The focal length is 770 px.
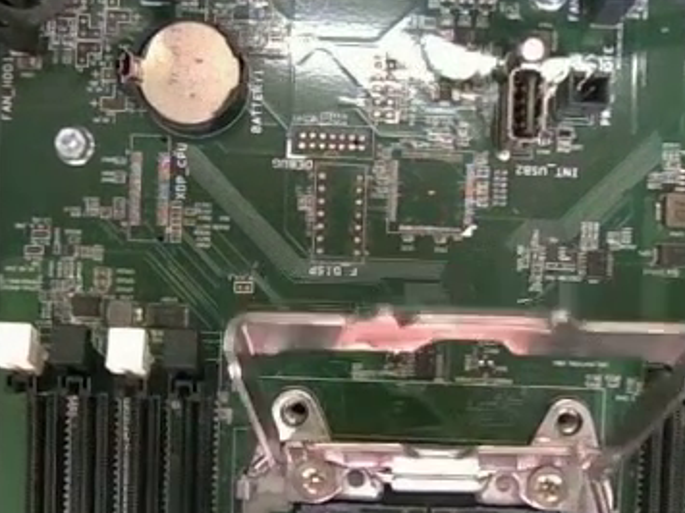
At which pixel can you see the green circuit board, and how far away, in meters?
(365, 197), 0.160 meters

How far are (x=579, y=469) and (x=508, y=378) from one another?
2.4 cm

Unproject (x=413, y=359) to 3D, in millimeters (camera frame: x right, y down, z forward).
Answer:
(15, 22, 157)

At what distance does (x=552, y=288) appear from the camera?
15.7 centimetres

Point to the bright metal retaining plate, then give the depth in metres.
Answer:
(440, 334), 0.157 metres

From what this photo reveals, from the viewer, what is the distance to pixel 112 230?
0.533 feet

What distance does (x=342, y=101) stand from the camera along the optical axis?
0.531 feet

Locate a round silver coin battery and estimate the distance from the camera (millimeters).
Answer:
[193,76], 158 millimeters

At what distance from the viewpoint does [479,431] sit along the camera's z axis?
0.509 ft

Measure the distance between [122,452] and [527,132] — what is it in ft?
0.34

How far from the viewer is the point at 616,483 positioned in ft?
0.50

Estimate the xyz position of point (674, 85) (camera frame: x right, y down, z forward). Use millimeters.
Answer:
(69, -36, 159)

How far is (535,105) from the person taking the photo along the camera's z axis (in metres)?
0.15

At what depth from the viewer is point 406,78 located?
16.2 cm

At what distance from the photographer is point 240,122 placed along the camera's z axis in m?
0.16

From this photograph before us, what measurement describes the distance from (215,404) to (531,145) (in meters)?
0.09

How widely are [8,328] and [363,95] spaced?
8.2 cm
